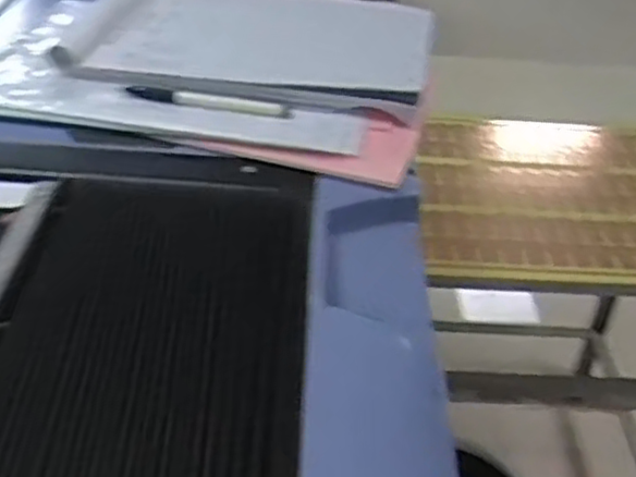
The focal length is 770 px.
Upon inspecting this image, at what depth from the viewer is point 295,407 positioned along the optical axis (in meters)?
0.40

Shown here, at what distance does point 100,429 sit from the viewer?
0.38 m

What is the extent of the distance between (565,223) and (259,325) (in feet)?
1.81

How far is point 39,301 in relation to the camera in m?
0.44

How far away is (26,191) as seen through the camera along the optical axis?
52.3 centimetres

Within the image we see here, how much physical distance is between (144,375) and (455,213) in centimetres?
57.4

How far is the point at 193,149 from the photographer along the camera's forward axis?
57.6 cm

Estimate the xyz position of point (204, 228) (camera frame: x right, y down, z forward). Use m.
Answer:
(-0.074, -0.007, 0.504)

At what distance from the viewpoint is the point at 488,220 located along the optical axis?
0.89m

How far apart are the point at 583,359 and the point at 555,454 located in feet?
0.68

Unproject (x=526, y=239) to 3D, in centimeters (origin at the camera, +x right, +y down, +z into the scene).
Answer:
(23.5, 0.1, 86.2)

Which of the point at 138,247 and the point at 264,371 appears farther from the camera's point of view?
the point at 138,247

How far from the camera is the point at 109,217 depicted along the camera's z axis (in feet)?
1.67

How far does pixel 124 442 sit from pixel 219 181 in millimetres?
224

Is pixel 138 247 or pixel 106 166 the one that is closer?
pixel 138 247

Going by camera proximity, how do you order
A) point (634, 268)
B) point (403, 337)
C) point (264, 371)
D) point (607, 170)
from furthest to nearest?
point (607, 170), point (634, 268), point (403, 337), point (264, 371)

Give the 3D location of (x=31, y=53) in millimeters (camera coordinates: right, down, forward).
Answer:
(-236, -152, 647)

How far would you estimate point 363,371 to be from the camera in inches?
17.19

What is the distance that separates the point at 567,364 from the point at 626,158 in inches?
28.24

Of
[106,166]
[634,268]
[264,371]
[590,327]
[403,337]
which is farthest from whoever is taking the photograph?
[590,327]

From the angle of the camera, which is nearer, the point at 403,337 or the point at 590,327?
the point at 403,337

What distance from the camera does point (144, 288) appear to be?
45.4 cm

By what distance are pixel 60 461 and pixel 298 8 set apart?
529mm
